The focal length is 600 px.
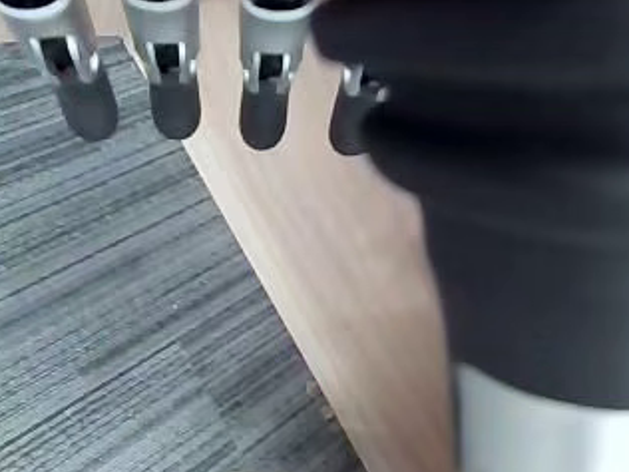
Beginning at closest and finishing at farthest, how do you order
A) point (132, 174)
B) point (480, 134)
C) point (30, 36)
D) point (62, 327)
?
point (480, 134)
point (30, 36)
point (62, 327)
point (132, 174)

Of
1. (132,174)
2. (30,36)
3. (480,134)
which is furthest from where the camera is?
(132,174)

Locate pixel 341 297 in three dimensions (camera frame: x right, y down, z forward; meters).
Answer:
(0.027, 0.065, 0.639)

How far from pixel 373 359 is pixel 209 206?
24.0 cm

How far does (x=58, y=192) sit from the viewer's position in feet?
1.86

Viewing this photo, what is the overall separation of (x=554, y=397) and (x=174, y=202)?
60.1 cm

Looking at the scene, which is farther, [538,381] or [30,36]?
[30,36]

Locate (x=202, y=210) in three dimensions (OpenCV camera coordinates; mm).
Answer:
(-123, -28, 642)

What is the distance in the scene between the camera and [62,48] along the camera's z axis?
13.3 cm

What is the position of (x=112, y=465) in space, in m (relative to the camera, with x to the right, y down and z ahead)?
(-0.187, 0.211, 0.534)

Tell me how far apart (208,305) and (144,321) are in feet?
0.23

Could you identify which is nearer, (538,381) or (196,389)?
(538,381)

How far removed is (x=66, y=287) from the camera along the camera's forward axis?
1.805ft

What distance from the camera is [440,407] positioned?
66.8 centimetres

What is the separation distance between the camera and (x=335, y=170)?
67.2 centimetres

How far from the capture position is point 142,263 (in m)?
0.59

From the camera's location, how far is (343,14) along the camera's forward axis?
5.7 cm

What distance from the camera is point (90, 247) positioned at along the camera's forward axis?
0.57 metres

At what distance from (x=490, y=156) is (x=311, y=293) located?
1.893ft

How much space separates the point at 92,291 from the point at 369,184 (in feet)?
1.06

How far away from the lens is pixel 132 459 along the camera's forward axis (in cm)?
54.4

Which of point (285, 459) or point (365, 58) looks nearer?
point (365, 58)

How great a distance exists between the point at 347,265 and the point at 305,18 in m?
0.53
